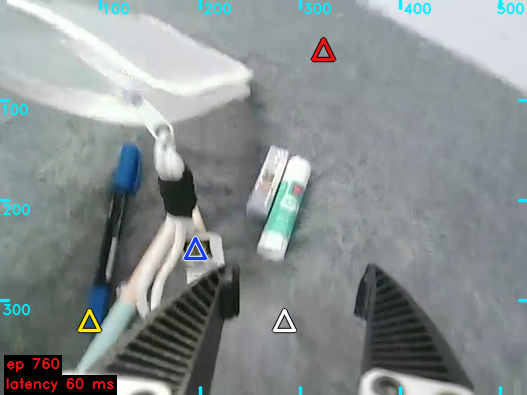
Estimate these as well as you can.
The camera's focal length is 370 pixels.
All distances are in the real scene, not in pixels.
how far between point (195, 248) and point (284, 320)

Looks like 79 mm.

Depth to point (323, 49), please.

It's 402 mm away.

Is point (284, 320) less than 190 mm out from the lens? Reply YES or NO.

NO

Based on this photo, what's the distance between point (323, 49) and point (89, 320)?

Straight line: 337 mm.

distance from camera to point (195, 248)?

Depth: 264 mm.

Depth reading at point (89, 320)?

I'd estimate 232 mm.

